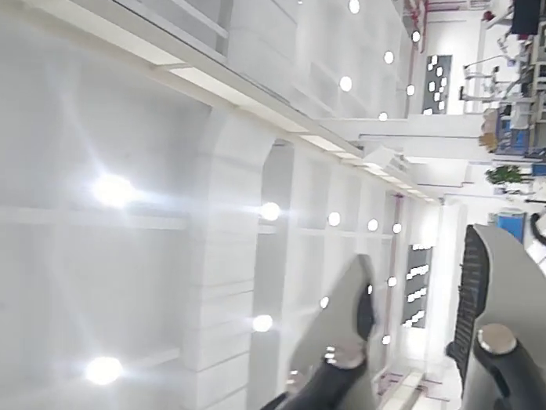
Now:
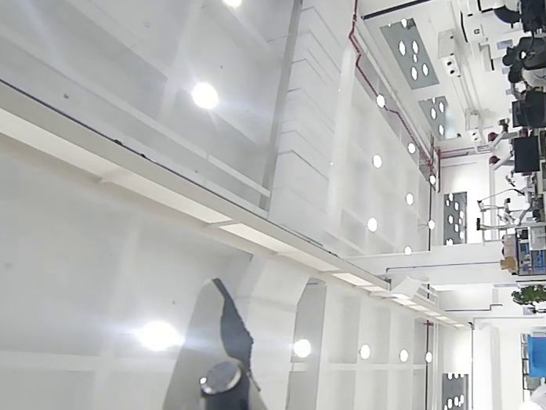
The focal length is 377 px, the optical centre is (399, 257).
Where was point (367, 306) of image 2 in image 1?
[337, 173]
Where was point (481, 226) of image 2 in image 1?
[463, 96]
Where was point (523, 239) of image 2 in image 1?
[506, 115]
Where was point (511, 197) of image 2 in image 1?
[500, 65]
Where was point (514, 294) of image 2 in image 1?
[487, 173]
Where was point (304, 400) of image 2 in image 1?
[272, 265]
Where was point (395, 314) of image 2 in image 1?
[366, 184]
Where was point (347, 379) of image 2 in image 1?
[315, 244]
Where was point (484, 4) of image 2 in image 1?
out of view
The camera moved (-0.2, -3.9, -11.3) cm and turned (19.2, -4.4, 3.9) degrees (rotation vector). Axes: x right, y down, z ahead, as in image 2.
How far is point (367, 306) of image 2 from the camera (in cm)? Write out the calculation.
Match in image 1: (337, 173)
Lens distortion: small
With the camera's turn undone = (337, 173) rotated by (-19.2, 4.4, -3.9) degrees = (366, 304)
Parallax in y = 304 - 306 = -2 px, too small to triangulate
Estimated depth ≈ 575.2 cm
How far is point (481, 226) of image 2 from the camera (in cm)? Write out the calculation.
Match in image 1: (463, 96)
Lens distortion: small
With the camera's turn undone = (463, 96) rotated by (-19.2, 4.4, -3.9) degrees = (481, 225)
Parallax in y = 225 - 226 = -1 px, too small to triangulate
Estimated depth ≈ 686.9 cm
